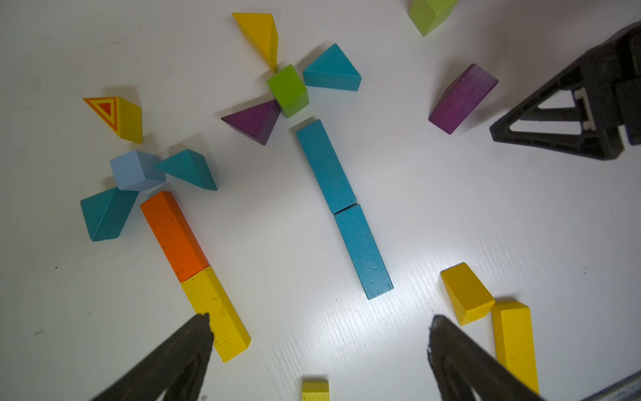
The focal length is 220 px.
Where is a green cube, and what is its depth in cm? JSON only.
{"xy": [285, 84], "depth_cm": 21.7}
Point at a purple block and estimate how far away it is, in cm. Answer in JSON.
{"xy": [475, 82], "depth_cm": 21.3}
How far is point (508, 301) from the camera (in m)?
0.240
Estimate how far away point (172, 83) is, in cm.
25.1
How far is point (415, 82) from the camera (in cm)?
24.4
